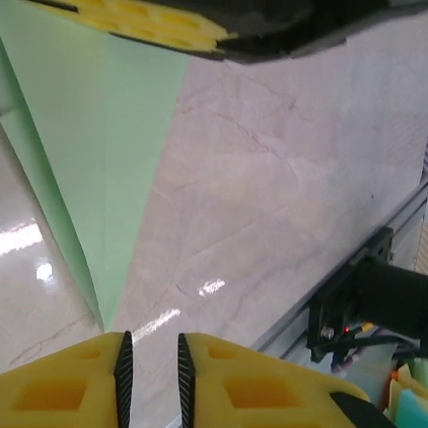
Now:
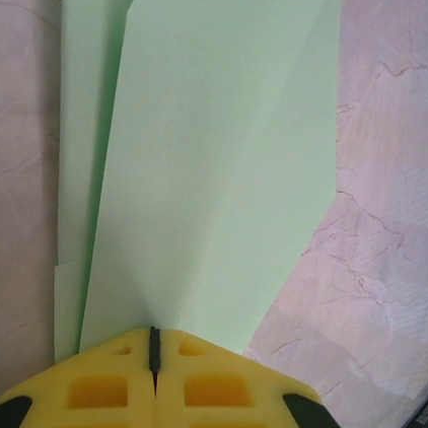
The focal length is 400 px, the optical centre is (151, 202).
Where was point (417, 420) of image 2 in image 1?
[350, 262]
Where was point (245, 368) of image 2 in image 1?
on the gripper
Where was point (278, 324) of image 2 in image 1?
[174, 167]
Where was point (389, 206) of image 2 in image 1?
[271, 72]
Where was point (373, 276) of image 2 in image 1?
[268, 133]
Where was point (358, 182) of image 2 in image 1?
hidden
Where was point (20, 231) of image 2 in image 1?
out of view
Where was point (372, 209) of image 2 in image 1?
[252, 74]
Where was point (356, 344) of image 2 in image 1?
[263, 190]
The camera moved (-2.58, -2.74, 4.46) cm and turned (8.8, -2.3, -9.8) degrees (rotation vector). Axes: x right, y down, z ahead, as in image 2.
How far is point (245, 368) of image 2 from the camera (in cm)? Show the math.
Same point in image 1: it moves with the camera, so can't triangulate
Depth by eye ~ 7.0 cm
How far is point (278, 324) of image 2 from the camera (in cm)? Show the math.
Same point in image 1: (174, 167)
Lens distortion: small
With the camera's turn undone = (174, 167) rotated by (-8.8, 2.3, 9.8) degrees = (190, 234)
Shift in y = 234 - 324 = -90 px
Pixels from centre = 234 - 202 = 32 px
Depth = (focal length * move down - pixels from centre * move ahead) / shift = (400 * (-2.74) - 32 * 4.46) / (-90) = (-1096 - 142.72) / (-90) = -1238.72 / (-90) = 13.8 cm
